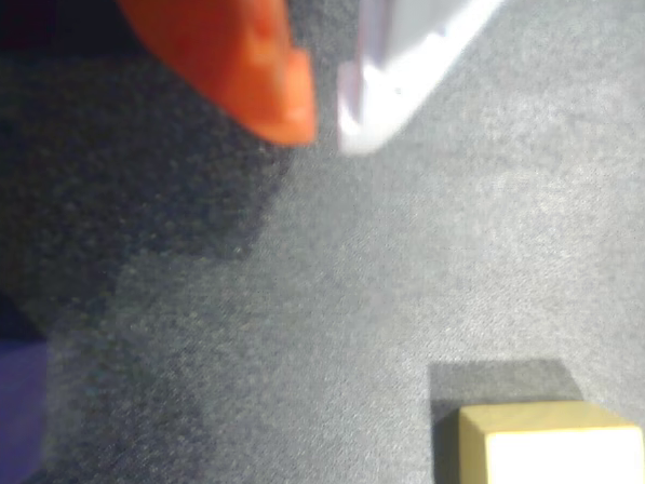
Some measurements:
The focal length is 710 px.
So how far away from us is point <79, 79> in this picture (centimetres)? A rough figure will do. Just the number. Answer: 11
Camera distance of point <125, 327> (centimetres)? A rough figure will do. Just the number. Answer: 12
What distance is there between point <352, 165> and point <513, 278> (centimetres)? A rough figure will do. Just the number. Answer: 3
How far is point <125, 191> from where the picture was taken (centimetres)? A rough figure will do. Just the number. Answer: 12
Give me the range from the camera to point <289, 164>. Give it in centimetres. A rough figure will do. Just the number. Answer: 11
Find the distance between point <125, 191> and point <79, 79>. Give it in centimetres. A rough figure will do. Just the number. Answer: 2
does the camera sit more than 4.7 centimetres from point <397, 124> Answer: yes
